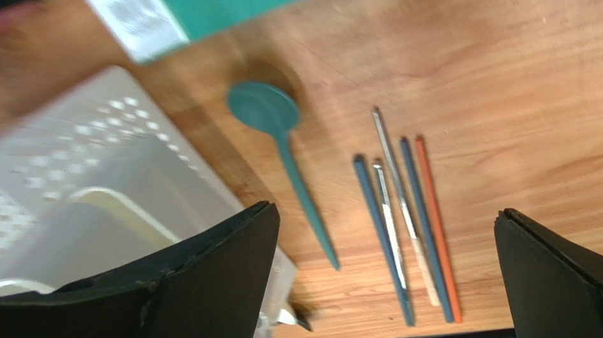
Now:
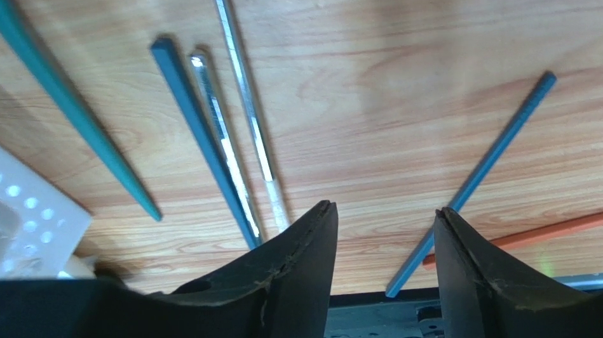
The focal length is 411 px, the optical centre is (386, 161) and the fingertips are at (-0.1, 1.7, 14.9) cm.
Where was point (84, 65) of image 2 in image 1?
[313, 174]
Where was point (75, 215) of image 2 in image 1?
[289, 267]
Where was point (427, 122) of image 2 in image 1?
[517, 192]
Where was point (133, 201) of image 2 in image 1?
[324, 256]
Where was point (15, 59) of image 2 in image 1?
[283, 173]
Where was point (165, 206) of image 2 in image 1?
[343, 259]
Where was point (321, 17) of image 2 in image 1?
[446, 137]
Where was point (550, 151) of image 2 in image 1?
out of view
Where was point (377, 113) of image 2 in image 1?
[482, 189]
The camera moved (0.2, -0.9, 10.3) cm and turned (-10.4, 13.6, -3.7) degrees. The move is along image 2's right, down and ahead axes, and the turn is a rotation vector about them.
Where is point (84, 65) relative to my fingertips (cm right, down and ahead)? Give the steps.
In image 1: (313, 174)
Lens distortion: small
With the camera's turn undone = (313, 174) rotated by (10.4, -13.6, 3.7) degrees = (206, 88)
Disparity in x = 206 - 84 = 122 px
Pixels from centre = 206 - 386 = -180 px
Depth = (focal length · move right - pixels from centre · move ahead) / disparity = (411 · 0.2 - (-180) · 10.3) / 122 = (82.2 - (-1854)) / 122 = 1936.2 / 122 = 15.9 cm
Right of the camera ≈ -11.9 cm
Down from the camera ≈ -3.7 cm
Offset = (right, down, depth) - fingertips = (-11.9, -3.7, 15.9) - (-0.1, 1.7, 14.9) = (-11.8, -5.4, 1.0) cm
Is that point where the fingertips would close? no
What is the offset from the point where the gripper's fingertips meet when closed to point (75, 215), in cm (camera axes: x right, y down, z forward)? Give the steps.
In image 1: (289, 267)
Lens distortion: small
With the camera's turn undone = (289, 267) rotated by (10.4, -13.6, 3.7) degrees = (177, 186)
Disparity in x = 177 - 75 = 102 px
Pixels from centre = 177 - 386 = -209 px
Depth = (focal length · move right - pixels from centre · move ahead) / disparity = (411 · 0.2 - (-209) · 10.3) / 102 = (82.2 - (-2152.7)) / 102 = 2234.9 / 102 = 21.9 cm
Right of the camera ≈ -16.8 cm
Down from the camera ≈ 2.9 cm
Offset = (right, down, depth) - fingertips = (-16.8, 2.9, 21.9) - (-0.1, 1.7, 14.9) = (-16.7, 1.2, 7.0) cm
Is that point where the fingertips would close? no
